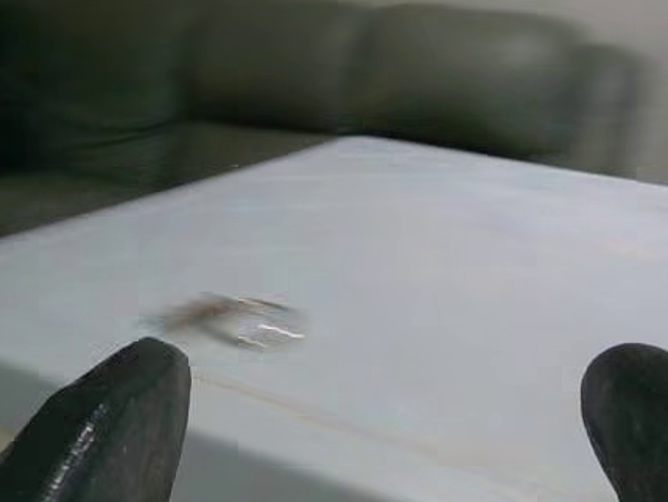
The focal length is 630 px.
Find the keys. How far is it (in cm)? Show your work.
Location: (231, 318)
Endpoints: (159, 312), (306, 330)
Size in pixels = sqrt((306 - 159)**2 + (330 - 312)**2) = 148 px
Actual size ~ 7.3 cm
Depth = focal length * actual size / size in pixels = 630 * 7.3 / 148 = 31.1 cm
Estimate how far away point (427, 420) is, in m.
0.252
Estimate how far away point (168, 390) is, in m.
0.091
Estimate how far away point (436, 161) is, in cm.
80.1
